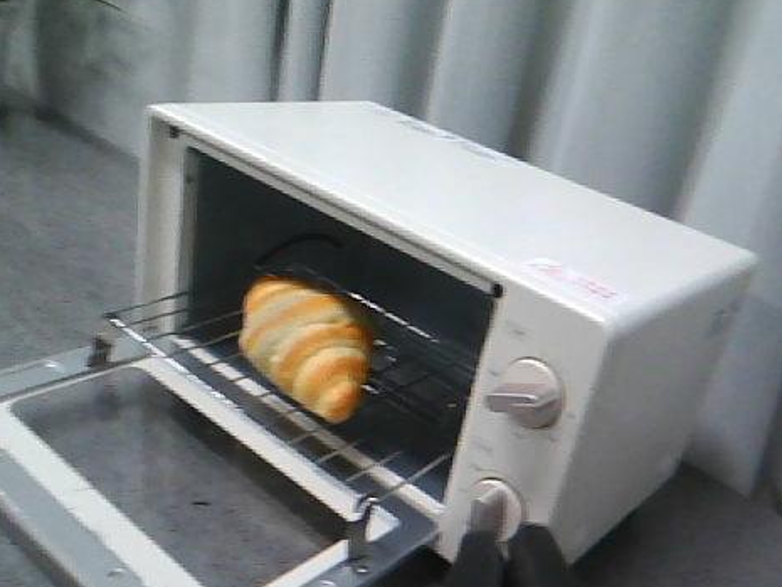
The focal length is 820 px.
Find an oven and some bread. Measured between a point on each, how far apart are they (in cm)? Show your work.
Oven: at (550, 320), depth ≈ 40.8 cm
Bread: at (308, 337), depth ≈ 49.6 cm
Gap across the image ≈ 14.2 cm
Depth gap = 49.6 - 40.8 = 8.8 cm
Distance = √(gap across the image² + depth gap²) = √(14.2² + 8.8²) = 16.7 cm
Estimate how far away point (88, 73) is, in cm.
108.6
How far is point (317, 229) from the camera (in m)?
0.646
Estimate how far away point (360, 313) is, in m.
0.531
